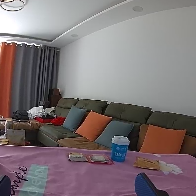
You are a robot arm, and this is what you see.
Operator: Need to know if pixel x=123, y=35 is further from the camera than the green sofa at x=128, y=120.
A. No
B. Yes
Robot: B
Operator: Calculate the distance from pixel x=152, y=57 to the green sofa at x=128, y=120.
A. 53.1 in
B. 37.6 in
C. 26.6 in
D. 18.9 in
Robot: B
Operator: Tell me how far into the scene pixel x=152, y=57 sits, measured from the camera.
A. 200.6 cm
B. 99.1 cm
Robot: A
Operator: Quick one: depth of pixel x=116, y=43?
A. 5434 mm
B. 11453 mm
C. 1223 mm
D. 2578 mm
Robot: D
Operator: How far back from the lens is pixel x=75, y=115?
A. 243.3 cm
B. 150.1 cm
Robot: A
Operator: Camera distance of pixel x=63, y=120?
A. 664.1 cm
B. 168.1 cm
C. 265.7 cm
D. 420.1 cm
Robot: C
